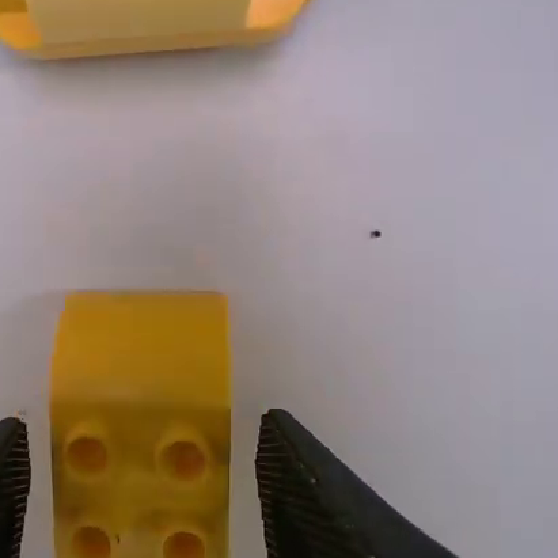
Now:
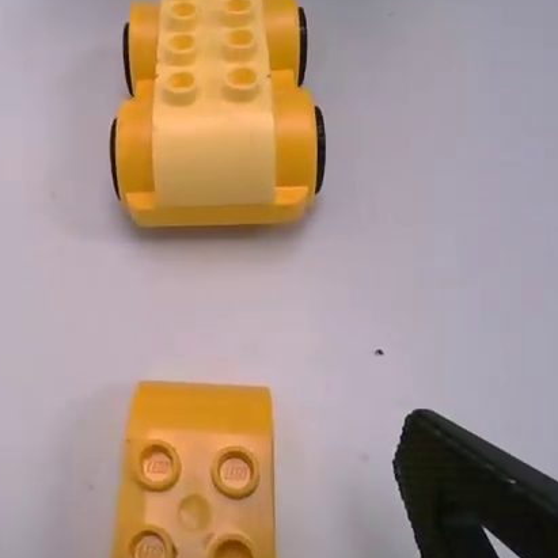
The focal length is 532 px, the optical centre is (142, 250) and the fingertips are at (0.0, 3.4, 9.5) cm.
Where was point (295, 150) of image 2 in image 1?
out of view
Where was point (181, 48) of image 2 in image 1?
out of view
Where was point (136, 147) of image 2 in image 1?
out of view
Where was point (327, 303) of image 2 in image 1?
[316, 160]
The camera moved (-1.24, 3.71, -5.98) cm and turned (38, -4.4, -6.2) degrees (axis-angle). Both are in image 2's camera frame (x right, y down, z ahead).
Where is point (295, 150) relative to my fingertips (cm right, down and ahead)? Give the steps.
Match in image 1: out of view, so can't triangulate
Depth: about 14.1 cm
Right of the camera = (x - centre x) * depth / focal length = (295 - 142) * 14.1 / 532 = 4.1 cm
Down from the camera = (y - centre y) * depth / focal length = (150 - 250) * 14.1 / 532 = -2.7 cm
Offset = (right, down, depth) - fingertips = (4.1, -2.7, 14.1) - (0.0, 3.4, 9.5) = (4.1, -6.1, 4.6) cm
Between the fingers? no
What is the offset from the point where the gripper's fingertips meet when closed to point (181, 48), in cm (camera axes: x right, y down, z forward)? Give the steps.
Match in image 1: out of view, so can't triangulate
Depth: about 15.4 cm
Right of the camera = (x - centre x) * depth / focal length = (181 - 142) * 15.4 / 532 = 1.1 cm
Down from the camera = (y - centre y) * depth / focal length = (48 - 250) * 15.4 / 532 = -5.8 cm
Offset = (right, down, depth) - fingertips = (1.1, -5.8, 15.4) - (0.0, 3.4, 9.5) = (1.1, -9.2, 5.9) cm
Between the fingers? no
